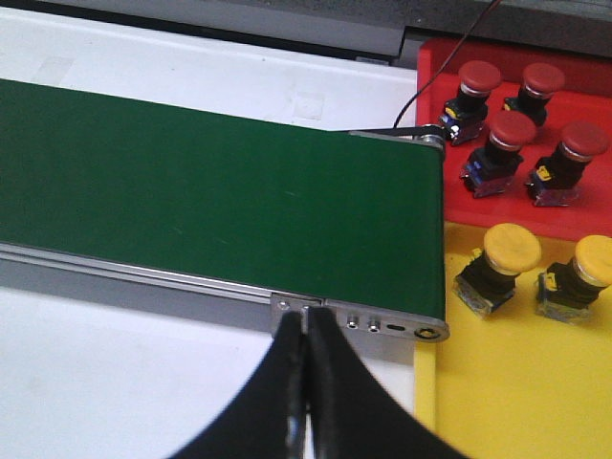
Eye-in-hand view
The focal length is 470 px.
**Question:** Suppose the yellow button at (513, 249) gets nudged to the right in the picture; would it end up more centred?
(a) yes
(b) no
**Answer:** b

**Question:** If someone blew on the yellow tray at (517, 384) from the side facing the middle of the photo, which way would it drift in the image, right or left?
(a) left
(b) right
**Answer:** b

